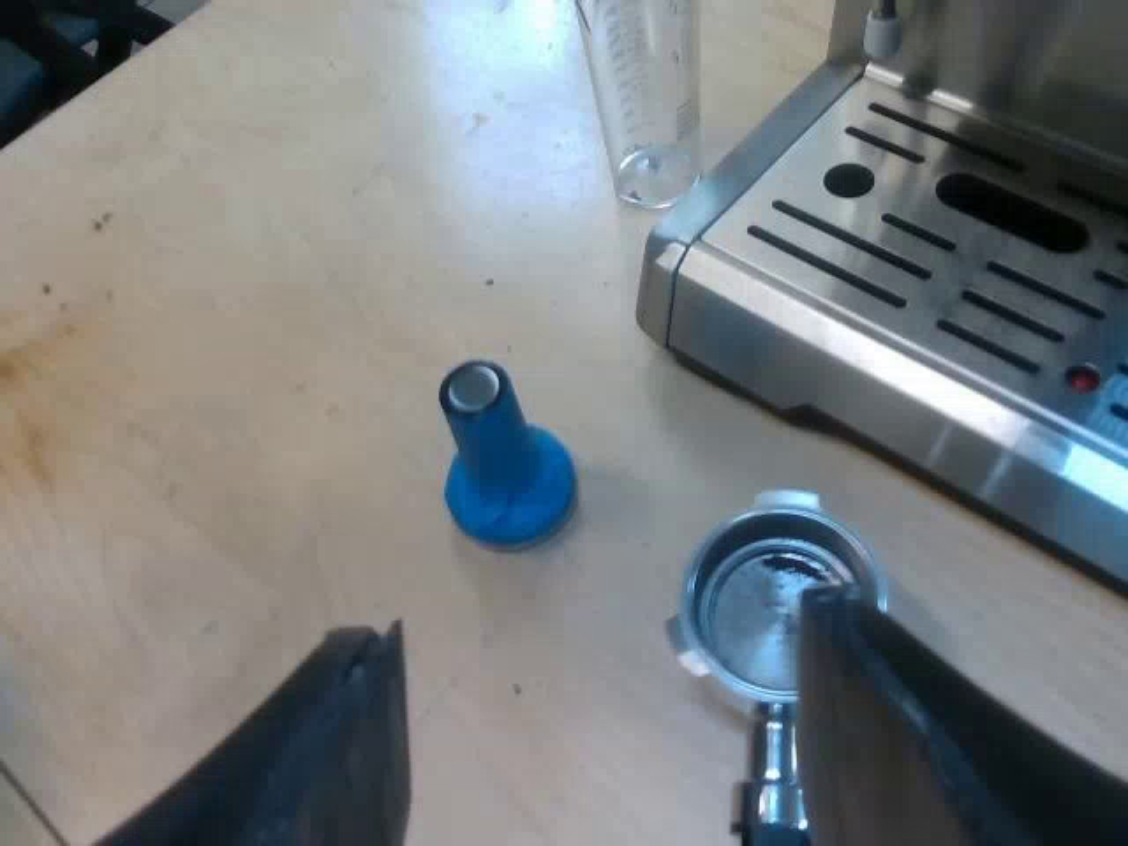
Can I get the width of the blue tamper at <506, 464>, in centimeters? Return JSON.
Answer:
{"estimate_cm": 4.4}
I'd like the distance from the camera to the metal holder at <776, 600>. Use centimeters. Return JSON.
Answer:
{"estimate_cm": 33.0}
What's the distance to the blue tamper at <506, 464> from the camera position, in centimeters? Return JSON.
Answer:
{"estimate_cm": 37.6}
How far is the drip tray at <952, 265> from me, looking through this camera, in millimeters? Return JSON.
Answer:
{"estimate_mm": 378}
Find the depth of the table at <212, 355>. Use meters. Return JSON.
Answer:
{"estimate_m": 0.484}
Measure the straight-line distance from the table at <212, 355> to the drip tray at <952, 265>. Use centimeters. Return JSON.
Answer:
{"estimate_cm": 31.4}
